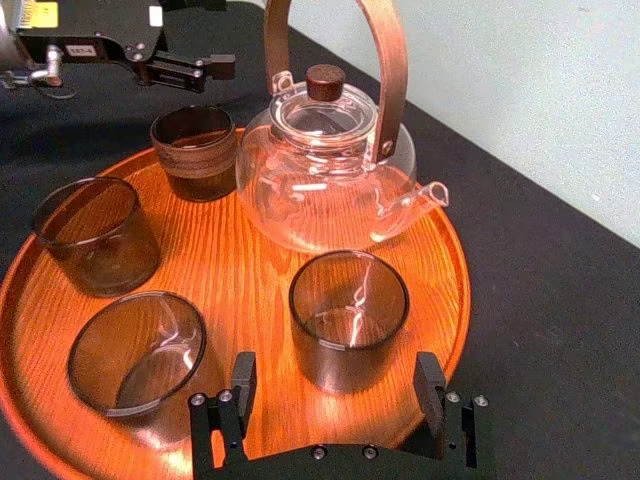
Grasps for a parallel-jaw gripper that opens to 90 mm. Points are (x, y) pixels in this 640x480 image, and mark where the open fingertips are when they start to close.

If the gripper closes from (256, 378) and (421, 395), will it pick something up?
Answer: No

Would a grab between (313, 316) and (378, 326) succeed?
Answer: No

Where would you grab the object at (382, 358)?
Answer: [[273, 312], [420, 331]]

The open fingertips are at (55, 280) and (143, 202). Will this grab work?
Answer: Yes

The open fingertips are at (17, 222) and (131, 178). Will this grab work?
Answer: No

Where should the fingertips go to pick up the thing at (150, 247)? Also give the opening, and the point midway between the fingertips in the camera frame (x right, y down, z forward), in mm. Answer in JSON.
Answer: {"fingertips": [[35, 266], [162, 213]], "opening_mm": 88, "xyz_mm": [-156, -6, 277]}

